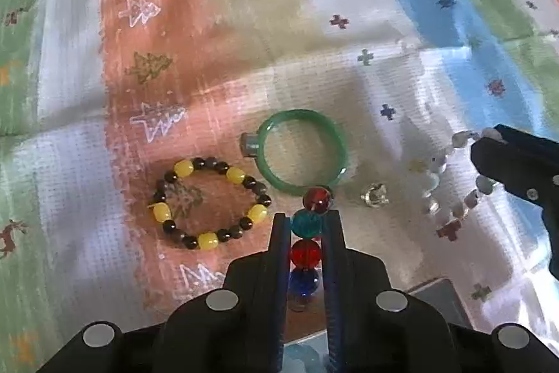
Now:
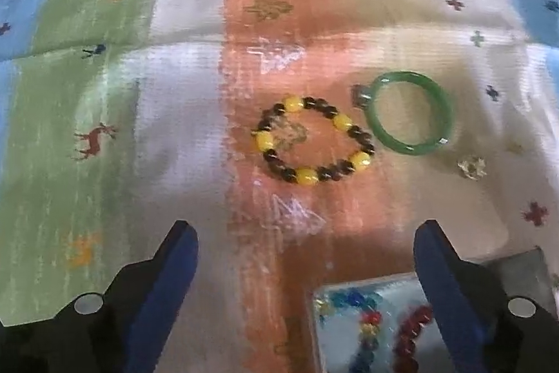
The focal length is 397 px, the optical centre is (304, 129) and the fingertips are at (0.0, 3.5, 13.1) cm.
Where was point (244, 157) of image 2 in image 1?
[145, 232]
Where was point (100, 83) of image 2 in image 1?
[1, 180]
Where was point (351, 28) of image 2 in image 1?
[230, 75]
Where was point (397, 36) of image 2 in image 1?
[280, 73]
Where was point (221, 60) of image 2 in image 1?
[107, 136]
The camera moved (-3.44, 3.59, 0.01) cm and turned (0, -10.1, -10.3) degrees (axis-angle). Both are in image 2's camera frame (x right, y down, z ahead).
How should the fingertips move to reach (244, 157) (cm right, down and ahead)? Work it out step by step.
Same point in image 1: (145, 232)
Lens distortion: too large to triangulate
Estimated depth ≈ 27.2 cm
Right of the camera = (x - centre x) × depth / focal length = (244 - 304) × 27.2 / 397 = -4.1 cm
Down from the camera = (y - centre y) × depth / focal length = (157 - 129) × 27.2 / 397 = 1.9 cm
From the fingertips = (right, down, depth) - fingertips = (-4.1, 1.9, 27.2) - (0.0, 3.5, 13.1) = (-4.1, -1.6, 14.1) cm
Between the fingers? no
